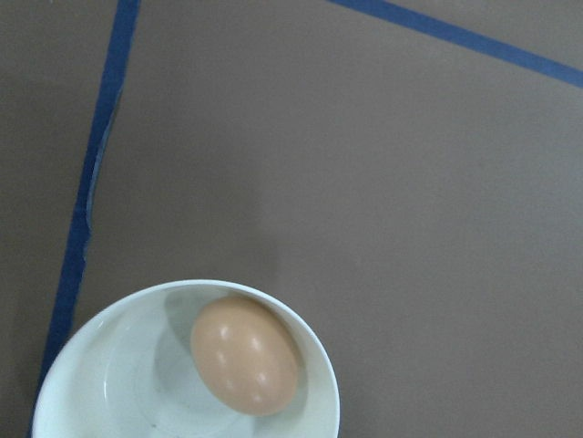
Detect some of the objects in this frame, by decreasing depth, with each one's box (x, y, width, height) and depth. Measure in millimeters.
white bowl: [33, 280, 307, 158], 202 mm
brown egg: [190, 297, 109, 119], 180 mm

